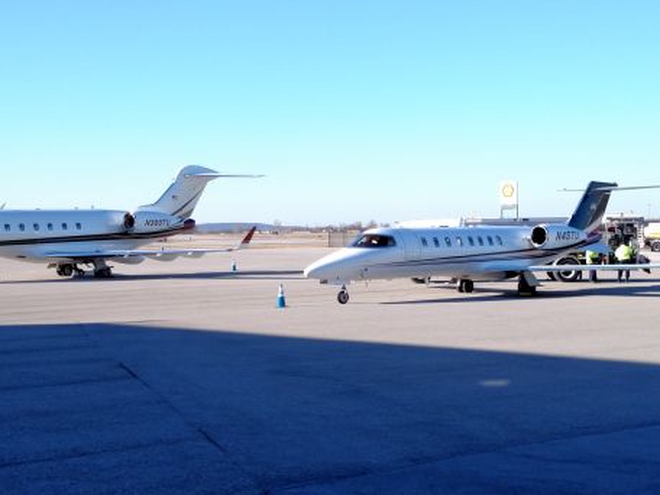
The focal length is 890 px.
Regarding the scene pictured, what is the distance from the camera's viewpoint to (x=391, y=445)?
7562 mm

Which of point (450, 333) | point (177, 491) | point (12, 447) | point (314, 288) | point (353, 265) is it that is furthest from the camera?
point (314, 288)

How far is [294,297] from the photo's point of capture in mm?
24395

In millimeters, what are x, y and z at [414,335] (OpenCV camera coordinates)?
(1455, 1506, 15336)

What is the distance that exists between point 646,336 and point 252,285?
16.6 meters

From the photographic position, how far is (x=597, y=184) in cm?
2898

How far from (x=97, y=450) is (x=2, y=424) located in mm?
1542

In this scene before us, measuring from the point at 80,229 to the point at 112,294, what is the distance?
9944 mm

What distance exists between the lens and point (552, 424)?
27.3 feet

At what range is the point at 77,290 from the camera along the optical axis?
2812cm

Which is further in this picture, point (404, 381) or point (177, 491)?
point (404, 381)

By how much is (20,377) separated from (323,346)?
4660mm

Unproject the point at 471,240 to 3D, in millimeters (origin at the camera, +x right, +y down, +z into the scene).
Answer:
(3950, -181, 25002)

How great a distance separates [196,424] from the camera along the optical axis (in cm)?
835

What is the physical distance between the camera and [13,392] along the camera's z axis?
10.0 metres

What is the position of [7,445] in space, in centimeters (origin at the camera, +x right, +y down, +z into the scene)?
(-274, 168, 756)

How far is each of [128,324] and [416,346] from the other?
20.8 ft

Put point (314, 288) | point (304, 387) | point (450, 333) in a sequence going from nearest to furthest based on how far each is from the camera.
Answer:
point (304, 387)
point (450, 333)
point (314, 288)

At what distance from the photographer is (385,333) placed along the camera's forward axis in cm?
1556

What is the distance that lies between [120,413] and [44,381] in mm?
2359

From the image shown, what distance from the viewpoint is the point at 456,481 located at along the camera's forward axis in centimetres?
647

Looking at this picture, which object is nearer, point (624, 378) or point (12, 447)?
point (12, 447)

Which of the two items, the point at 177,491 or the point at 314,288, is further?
the point at 314,288
